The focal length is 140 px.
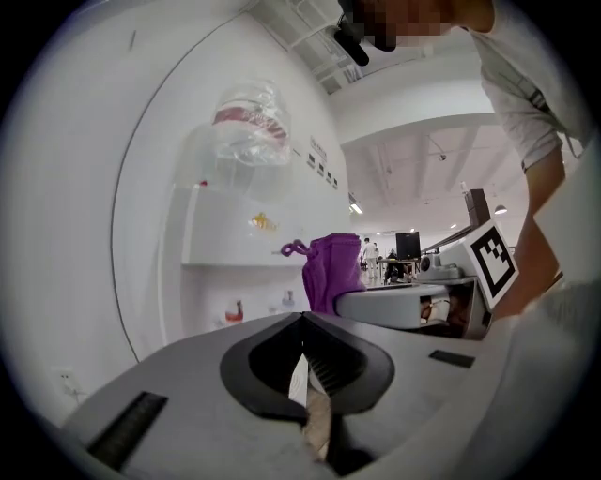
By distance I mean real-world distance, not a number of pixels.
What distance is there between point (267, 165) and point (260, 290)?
0.264 meters

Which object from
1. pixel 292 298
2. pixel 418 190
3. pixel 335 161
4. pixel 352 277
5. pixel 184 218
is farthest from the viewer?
pixel 418 190

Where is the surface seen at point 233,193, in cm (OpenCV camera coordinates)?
(-10.2, -7.0, 19.7)

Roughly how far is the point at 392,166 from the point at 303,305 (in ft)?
14.885

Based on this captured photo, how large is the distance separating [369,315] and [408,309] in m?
0.032

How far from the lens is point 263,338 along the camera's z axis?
0.063 m

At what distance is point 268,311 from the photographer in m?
0.271

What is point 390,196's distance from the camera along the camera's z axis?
494.9 centimetres

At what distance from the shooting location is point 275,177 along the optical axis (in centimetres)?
31.5

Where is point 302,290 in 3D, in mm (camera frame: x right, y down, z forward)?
(6, 130, 353)

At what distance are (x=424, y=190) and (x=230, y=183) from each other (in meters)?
6.355

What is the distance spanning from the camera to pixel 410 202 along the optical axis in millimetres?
5173

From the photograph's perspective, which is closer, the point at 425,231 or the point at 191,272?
the point at 191,272

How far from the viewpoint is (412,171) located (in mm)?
3301

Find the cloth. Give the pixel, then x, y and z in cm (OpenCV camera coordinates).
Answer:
(331, 273), at (2.8, 3.0, 12.4)

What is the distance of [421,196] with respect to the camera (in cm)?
448.4

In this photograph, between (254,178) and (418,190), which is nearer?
(254,178)

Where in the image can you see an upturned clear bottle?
(243, 127)

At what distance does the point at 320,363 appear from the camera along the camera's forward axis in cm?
7.5
